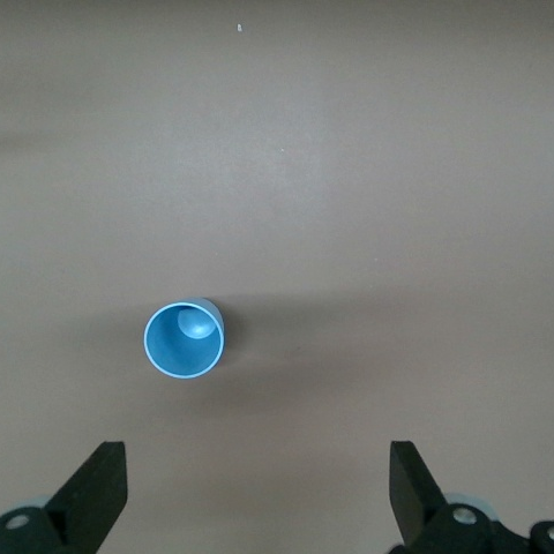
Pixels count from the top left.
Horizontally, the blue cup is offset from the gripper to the left.
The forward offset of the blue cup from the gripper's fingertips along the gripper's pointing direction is 14.9 in.
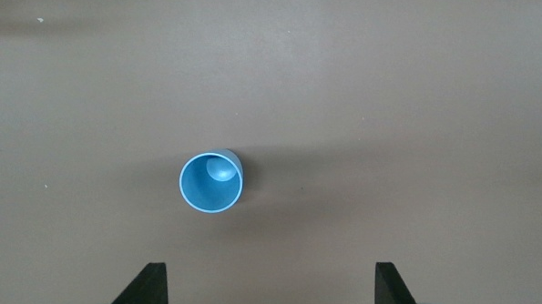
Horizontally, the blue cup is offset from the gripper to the left.
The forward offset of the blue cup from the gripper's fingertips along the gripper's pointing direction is 14.9 in.
